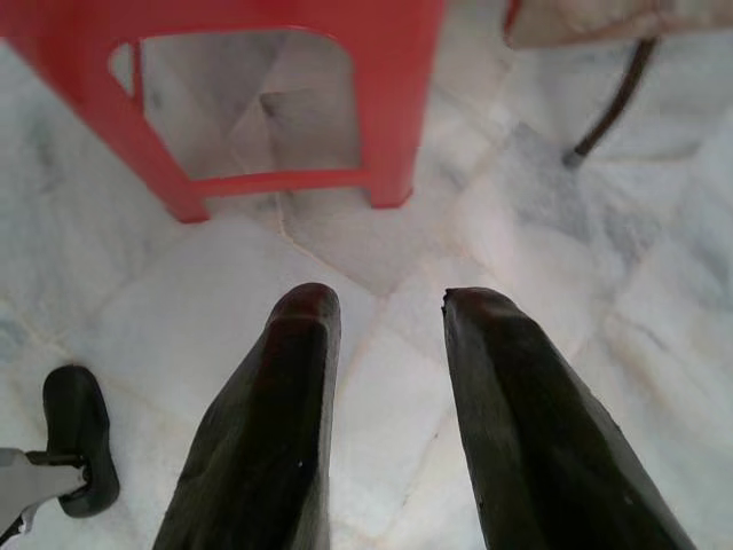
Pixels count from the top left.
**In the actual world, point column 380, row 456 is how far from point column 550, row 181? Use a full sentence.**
From point column 380, row 456 to point column 550, row 181 it is 18.5 inches.

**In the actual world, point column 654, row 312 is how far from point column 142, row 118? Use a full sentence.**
The actual distance between point column 654, row 312 and point column 142, row 118 is close to 28.0 inches.

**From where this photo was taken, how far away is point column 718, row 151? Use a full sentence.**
In camera coordinates, point column 718, row 151 has a depth of 27.9 inches.

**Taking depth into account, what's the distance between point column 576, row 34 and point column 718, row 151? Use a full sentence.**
A straight line from point column 576, row 34 to point column 718, row 151 would be 18.1 inches long.

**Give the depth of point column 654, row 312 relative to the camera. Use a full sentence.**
The camera sees point column 654, row 312 at a depth of 26.9 inches.

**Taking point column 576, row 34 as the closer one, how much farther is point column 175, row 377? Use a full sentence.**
The range offset of point column 175, row 377 beyond point column 576, row 34 is 8.5 inches.

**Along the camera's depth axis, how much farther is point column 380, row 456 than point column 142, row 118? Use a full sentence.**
Relative to point column 142, row 118, point column 380, row 456 is further back by 10.5 inches.

